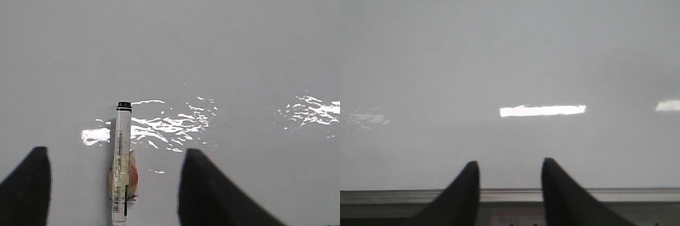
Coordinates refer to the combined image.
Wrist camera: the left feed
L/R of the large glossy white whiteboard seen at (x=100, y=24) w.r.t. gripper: left
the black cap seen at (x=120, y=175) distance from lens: 0.34 m
